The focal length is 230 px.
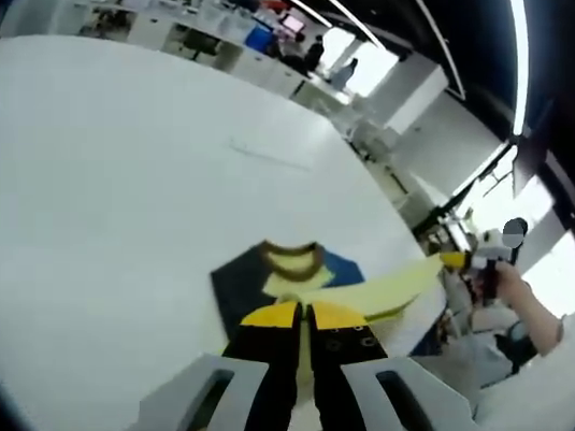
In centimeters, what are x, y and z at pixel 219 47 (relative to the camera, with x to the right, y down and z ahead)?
(-98.5, -229.4, 242.9)

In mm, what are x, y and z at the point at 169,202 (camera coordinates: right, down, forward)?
(-186, -19, 323)

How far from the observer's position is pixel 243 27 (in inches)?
66.49

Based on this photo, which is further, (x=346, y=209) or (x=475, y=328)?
(x=475, y=328)

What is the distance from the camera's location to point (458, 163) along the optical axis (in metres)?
3.607

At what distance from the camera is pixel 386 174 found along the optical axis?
457.7cm

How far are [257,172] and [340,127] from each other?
2.228 meters

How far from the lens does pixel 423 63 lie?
3099mm

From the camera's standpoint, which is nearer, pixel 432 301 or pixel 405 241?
pixel 432 301

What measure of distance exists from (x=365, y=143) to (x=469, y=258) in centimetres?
359.4

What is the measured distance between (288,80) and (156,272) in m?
2.549

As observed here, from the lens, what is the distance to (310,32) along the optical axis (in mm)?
5065

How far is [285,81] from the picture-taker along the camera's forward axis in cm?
223.1

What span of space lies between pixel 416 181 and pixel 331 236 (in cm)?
208.1

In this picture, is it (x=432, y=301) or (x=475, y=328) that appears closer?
(x=432, y=301)

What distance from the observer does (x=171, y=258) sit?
27.2 cm

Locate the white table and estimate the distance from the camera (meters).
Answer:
(112, 169), 0.284 meters

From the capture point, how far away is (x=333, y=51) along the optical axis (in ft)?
16.503

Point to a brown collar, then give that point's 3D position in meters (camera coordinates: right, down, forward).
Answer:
(291, 253), at (0.007, 0.066, 0.399)
